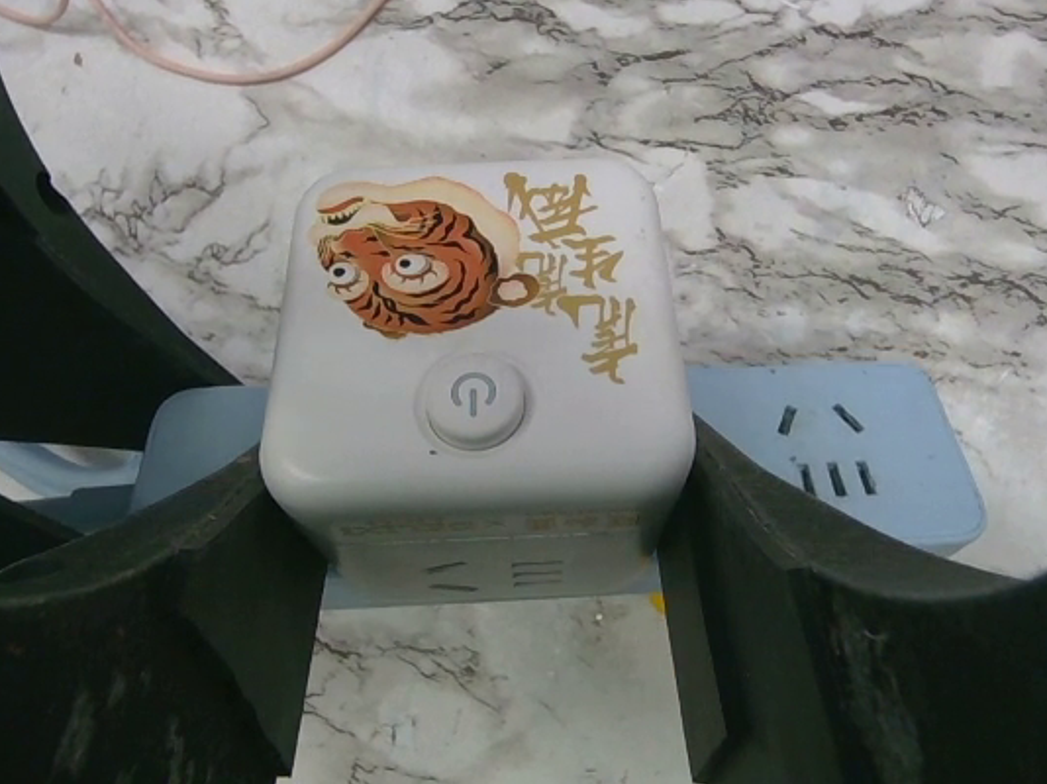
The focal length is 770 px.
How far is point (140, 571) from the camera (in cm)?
7.4
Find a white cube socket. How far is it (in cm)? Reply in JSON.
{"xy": [477, 438], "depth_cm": 9.4}
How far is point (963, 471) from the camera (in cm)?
14.5
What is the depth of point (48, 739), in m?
0.061
